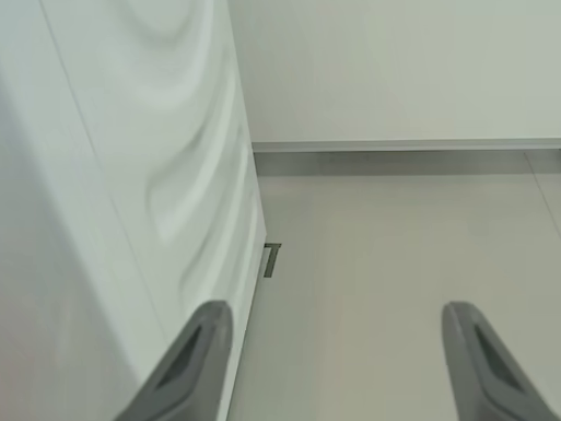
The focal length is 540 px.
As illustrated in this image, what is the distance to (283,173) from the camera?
3.656ft

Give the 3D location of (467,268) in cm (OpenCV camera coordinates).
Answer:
(28.0, 8.4, 79.4)

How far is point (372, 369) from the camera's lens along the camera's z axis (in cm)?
64.8

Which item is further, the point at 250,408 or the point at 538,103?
the point at 538,103

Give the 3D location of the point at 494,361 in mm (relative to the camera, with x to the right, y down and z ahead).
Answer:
(39, 27, 94)

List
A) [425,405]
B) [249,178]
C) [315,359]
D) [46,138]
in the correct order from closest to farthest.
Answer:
1. [46,138]
2. [425,405]
3. [315,359]
4. [249,178]

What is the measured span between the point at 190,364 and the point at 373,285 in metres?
0.71

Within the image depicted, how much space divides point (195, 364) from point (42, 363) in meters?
0.32

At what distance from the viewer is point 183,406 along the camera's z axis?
80mm

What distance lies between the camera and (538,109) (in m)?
0.90

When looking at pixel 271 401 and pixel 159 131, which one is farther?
pixel 271 401

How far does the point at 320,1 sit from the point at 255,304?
45.9 centimetres

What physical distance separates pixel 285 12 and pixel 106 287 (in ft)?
2.10

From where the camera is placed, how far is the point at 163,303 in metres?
0.43

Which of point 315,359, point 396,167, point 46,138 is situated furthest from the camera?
point 396,167

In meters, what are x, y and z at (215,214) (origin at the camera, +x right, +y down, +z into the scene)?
(-0.074, 0.004, 0.609)

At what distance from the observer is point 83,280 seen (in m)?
0.32

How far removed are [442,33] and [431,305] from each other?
417 millimetres

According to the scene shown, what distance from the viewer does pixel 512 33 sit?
843 millimetres

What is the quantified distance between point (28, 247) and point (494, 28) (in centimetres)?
76.5

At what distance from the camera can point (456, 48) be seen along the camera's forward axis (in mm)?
863

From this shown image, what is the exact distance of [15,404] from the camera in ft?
1.30

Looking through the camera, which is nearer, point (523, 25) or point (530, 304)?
point (530, 304)
